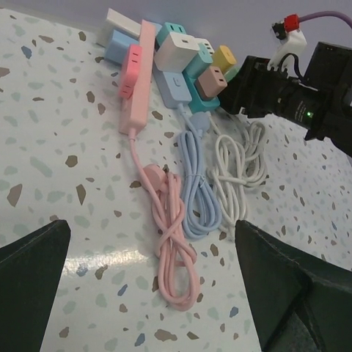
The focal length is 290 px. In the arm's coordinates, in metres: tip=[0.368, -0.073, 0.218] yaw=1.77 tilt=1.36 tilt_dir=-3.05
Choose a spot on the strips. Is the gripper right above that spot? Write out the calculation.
Strips: pixel (177, 89)
Where the gripper would land: (65, 279)
Offset right in the image ~ 0.126 m
Offset up in the image ~ 0.313 m
Image right, in the arm's axes = (cos(yaw), sin(yaw)) = (cos(1.77), sin(1.77)) = (-0.198, 0.980)
Image up, in the arm's axes = (-sin(yaw), cos(yaw)) = (-0.980, -0.198)
Move = offset right * image right + offset up * image up = 0.126 * (-0.198, 0.980) + 0.313 * (-0.980, -0.198) = (-0.332, 0.062) m
Target = tip + move = (0.368, -0.073) + (-0.332, 0.062) = (0.036, -0.011) m
Length of the move = sqrt((-0.332)**2 + 0.062**2) = 0.338 m
Lined up (within 0.02 m)? 0.338 >= 0.02, so no
